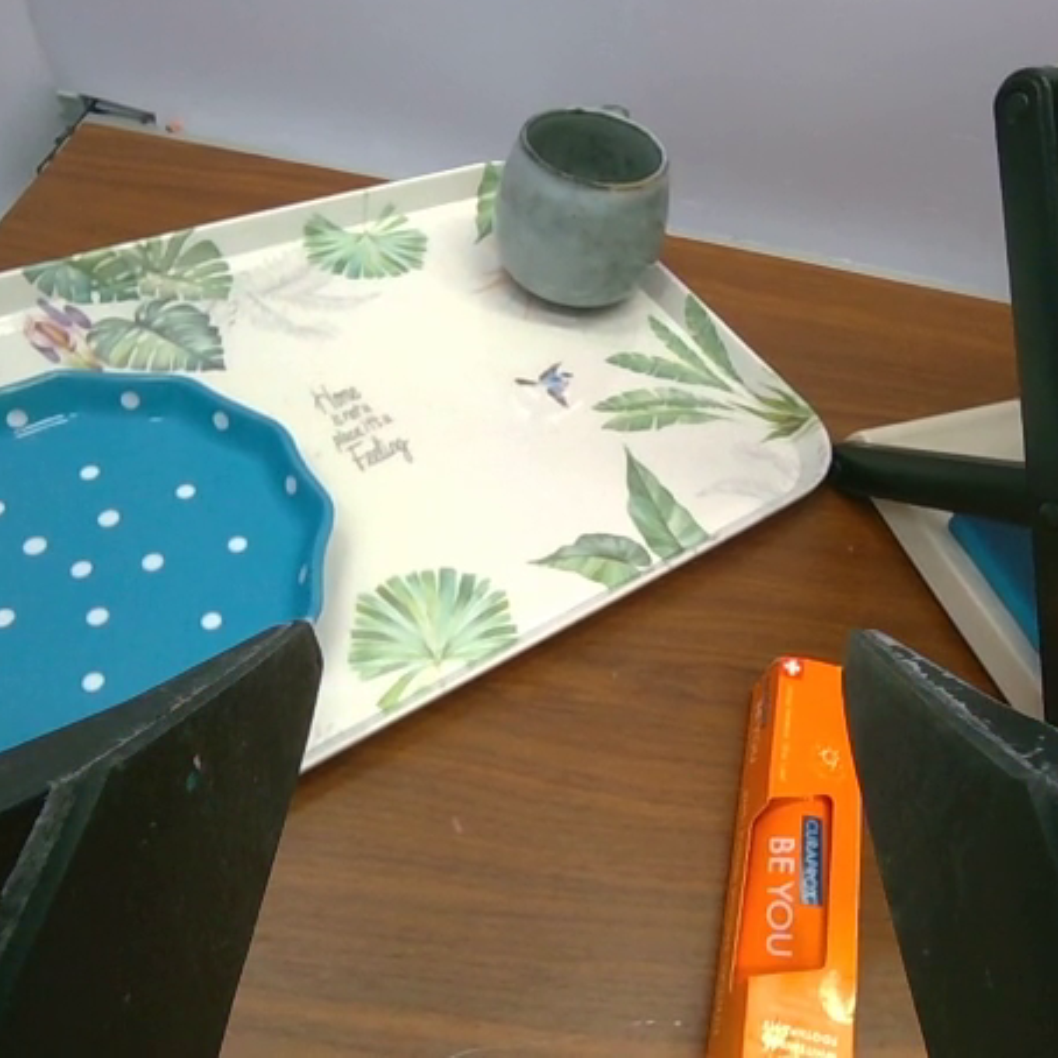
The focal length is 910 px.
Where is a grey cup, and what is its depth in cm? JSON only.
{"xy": [583, 203], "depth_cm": 45.8}
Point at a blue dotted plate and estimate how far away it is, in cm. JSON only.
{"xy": [78, 569], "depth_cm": 35.4}
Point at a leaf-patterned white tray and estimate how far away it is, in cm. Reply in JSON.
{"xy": [448, 404], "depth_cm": 46.0}
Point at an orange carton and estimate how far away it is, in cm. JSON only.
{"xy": [795, 886], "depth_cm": 32.3}
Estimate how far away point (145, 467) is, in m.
0.388
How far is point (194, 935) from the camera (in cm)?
10.6
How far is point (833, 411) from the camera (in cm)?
52.5
